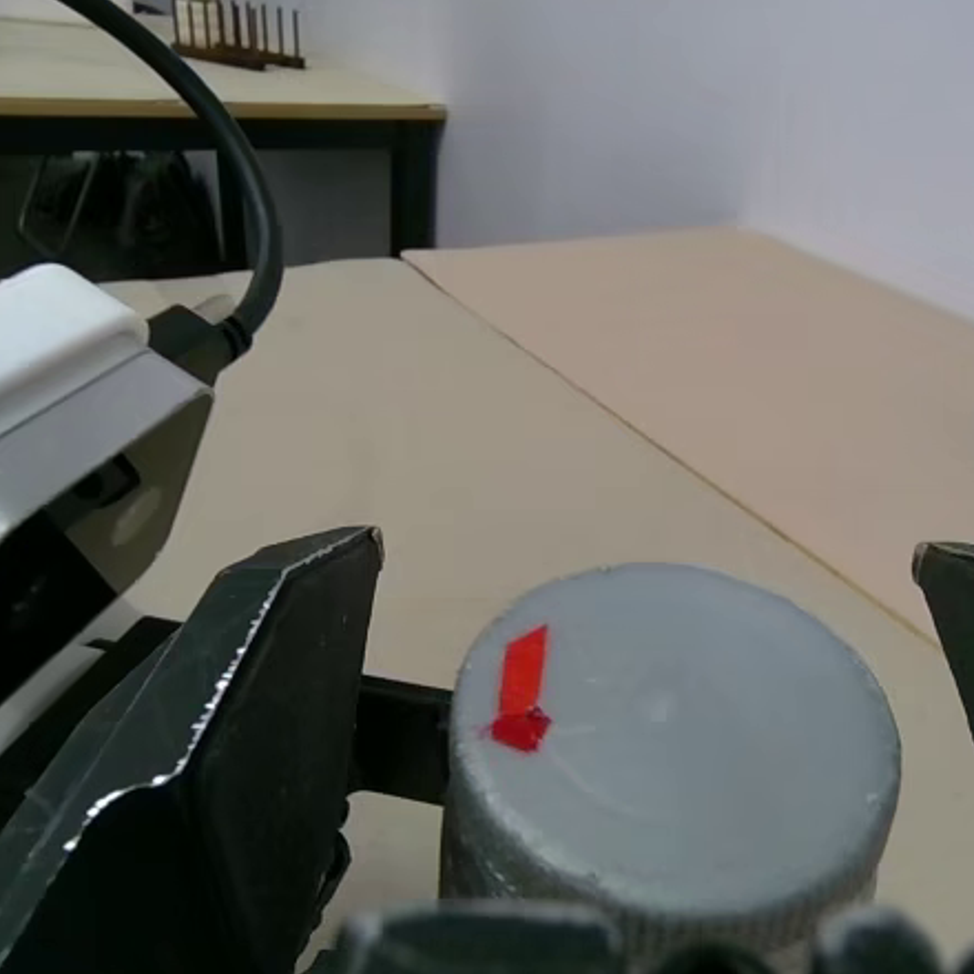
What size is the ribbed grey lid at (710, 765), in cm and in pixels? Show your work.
True size ~ 4.6 cm
Edge pixels: (450, 746), (899, 780)
Apparent size = sqrt((899 - 450)**2 + (780 - 746)**2) = 450 px
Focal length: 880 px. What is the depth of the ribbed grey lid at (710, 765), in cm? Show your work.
Depth = focal length * true size / apparent size = 880 * 4.6 / 450 = 9.0 cm
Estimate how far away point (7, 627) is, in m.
0.11
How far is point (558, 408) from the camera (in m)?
0.51
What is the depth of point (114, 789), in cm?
5.7
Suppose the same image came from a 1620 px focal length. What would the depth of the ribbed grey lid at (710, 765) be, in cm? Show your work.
Depth = focal length * true size / apparent size = 1620 * 4.6 / 450 = 16.6 cm
